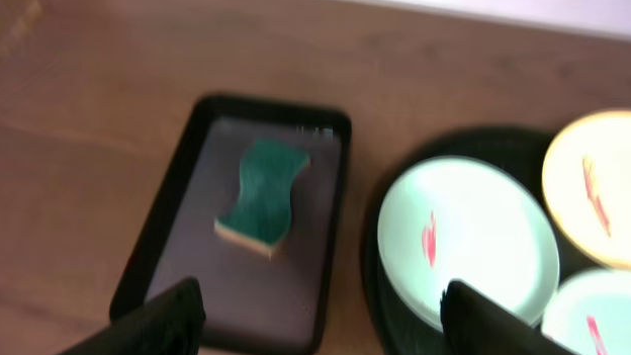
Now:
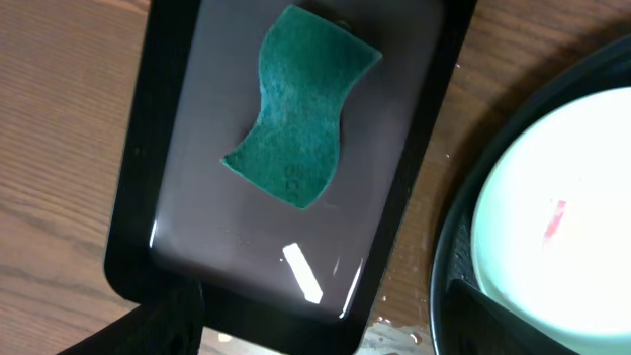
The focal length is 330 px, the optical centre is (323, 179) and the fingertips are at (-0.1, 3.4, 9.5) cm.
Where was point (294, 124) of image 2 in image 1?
[262, 196]
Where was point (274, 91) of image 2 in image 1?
[249, 180]
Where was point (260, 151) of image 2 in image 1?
[242, 213]
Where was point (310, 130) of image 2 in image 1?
[273, 199]
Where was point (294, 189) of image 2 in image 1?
[265, 233]
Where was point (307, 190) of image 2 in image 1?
[274, 233]
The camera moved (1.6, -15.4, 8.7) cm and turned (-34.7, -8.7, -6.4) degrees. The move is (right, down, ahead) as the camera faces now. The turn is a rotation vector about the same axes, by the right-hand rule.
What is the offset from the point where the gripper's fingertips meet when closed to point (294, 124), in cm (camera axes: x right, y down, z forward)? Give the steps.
In image 1: (262, 196)
Lens distortion: small
With the camera's turn undone = (262, 196) rotated by (34.7, 8.7, 6.4) degrees = (319, -29)
Shift in y = -29 - 124 = -153 px
Pixels from centre = -29 - 179 = -208 px
Depth = (focal length * move down - pixels from centre * move ahead) / shift = (330 * (-15.4) - (-208) * 8.7) / (-153) = (-5082 - (-1809.6)) / (-153) = -3272.4 / (-153) = 21.4 cm
Right of the camera = (x - centre x) * depth / focal length = (294 - 323) * 21.4 / 330 = -1.9 cm
Down from the camera = (y - centre y) * depth / focal length = (124 - 179) * 21.4 / 330 = -3.6 cm
Offset = (right, down, depth) - fingertips = (-1.9, -3.6, 21.4) - (-0.1, 3.4, 9.5) = (-1.8, -7.0, 11.9) cm
Between the fingers? no
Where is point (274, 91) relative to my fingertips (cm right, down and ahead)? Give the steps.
In image 1: (249, 180)
Lens distortion: small
With the camera's turn undone = (249, 180) rotated by (34.7, 8.7, 6.4) degrees = (305, -53)
Shift in y = -53 - 91 = -144 px
Pixels from centre = -53 - 179 = -232 px
Depth = (focal length * move down - pixels from centre * move ahead) / shift = (330 * (-15.4) - (-232) * 8.7) / (-144) = (-5082 - (-2018.4)) / (-144) = -3063.6 / (-144) = 21.3 cm
Right of the camera = (x - centre x) * depth / focal length = (274 - 323) * 21.3 / 330 = -3.2 cm
Down from the camera = (y - centre y) * depth / focal length = (91 - 179) * 21.3 / 330 = -5.7 cm
Offset = (right, down, depth) - fingertips = (-3.2, -5.7, 21.3) - (-0.1, 3.4, 9.5) = (-3.1, -9.1, 11.8) cm
Between the fingers? no
